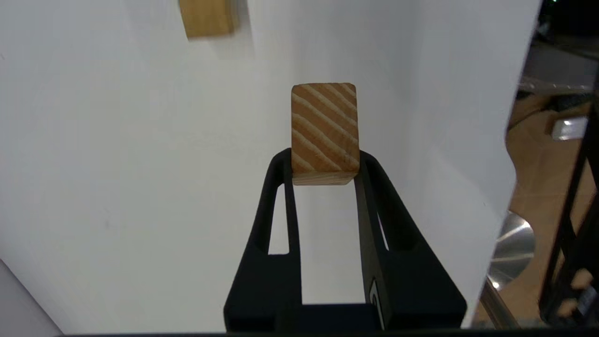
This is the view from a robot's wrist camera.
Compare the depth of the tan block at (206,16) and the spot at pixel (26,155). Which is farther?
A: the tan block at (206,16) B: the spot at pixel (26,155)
B
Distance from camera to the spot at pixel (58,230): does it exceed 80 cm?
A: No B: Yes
A
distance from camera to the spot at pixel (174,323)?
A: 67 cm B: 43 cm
B
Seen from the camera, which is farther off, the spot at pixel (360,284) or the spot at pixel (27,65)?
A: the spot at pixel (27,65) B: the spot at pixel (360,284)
B
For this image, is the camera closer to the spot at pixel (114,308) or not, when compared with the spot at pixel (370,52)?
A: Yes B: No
B
